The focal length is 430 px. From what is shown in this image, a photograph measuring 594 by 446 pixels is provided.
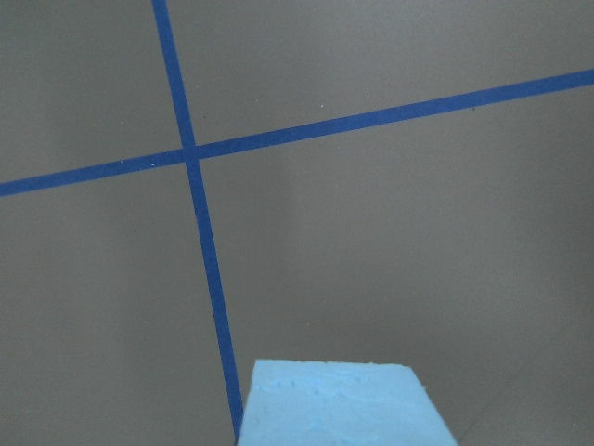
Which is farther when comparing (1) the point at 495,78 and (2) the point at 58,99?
(2) the point at 58,99

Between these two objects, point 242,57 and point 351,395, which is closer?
point 351,395

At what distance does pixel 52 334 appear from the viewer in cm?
32.4

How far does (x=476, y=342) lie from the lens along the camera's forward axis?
0.30 m

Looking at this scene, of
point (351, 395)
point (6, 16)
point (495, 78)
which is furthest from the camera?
point (6, 16)

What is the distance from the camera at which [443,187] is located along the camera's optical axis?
0.968 feet

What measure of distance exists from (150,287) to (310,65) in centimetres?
19.6

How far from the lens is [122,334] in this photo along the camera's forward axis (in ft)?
1.05

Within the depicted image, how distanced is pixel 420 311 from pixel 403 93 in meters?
0.15

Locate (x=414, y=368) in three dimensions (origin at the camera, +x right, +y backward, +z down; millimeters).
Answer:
(83, -305, 105)

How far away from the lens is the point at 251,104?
0.30 metres

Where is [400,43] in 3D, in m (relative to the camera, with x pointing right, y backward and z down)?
(0.070, -0.291, -0.121)

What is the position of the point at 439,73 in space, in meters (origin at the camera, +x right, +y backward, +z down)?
(0.097, -0.290, -0.100)

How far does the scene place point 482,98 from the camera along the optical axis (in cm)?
28.9

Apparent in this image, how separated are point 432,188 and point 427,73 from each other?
0.254 ft

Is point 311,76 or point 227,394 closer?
point 311,76

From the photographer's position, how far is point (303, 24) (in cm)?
29.5

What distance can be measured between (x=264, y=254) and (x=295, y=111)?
0.10 m

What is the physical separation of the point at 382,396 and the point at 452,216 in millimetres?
206

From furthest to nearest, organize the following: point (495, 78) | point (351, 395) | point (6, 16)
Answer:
point (6, 16) → point (495, 78) → point (351, 395)

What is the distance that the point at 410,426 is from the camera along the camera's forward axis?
10.1 cm

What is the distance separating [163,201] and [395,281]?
17.6 cm

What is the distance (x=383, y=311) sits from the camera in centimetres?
30.4
